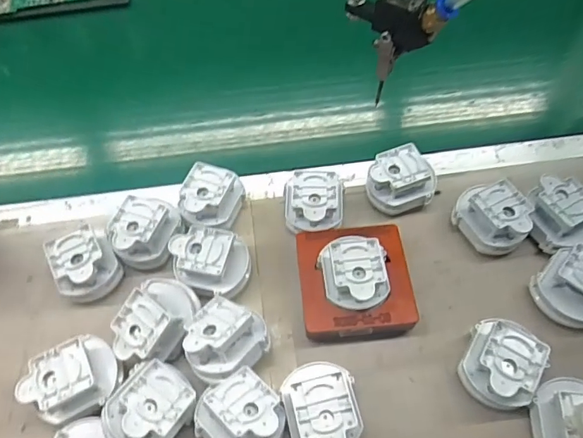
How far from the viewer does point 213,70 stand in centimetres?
105.4

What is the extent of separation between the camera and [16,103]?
0.975 metres

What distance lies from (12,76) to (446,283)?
0.843 metres

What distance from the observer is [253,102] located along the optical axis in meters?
1.100

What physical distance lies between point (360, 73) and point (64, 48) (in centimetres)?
59.6

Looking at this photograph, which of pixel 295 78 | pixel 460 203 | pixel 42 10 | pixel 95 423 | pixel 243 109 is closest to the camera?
pixel 95 423

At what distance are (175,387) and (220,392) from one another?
0.037m

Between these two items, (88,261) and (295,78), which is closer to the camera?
(88,261)

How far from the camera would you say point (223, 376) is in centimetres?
37.7

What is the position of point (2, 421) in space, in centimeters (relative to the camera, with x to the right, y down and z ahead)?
(-24.6, 17.2, 39.9)

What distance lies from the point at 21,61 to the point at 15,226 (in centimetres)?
46.9

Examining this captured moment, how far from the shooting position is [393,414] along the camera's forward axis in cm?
39.6

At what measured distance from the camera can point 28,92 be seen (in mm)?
945

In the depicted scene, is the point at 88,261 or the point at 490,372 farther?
the point at 88,261

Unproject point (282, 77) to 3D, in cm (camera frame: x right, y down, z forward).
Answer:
(-1.9, -30.9, 102.6)

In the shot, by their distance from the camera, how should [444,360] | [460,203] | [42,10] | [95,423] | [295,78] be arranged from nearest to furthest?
[95,423] < [444,360] < [460,203] < [42,10] < [295,78]

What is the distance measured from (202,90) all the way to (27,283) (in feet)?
2.390

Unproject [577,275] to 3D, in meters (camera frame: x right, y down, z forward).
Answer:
(0.246, 0.048, 0.403)

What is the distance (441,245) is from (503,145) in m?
0.154

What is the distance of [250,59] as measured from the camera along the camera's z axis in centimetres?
101.8

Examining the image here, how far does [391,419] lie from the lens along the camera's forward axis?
0.394m

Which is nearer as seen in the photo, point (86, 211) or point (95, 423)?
point (95, 423)

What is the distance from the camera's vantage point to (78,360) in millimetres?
375
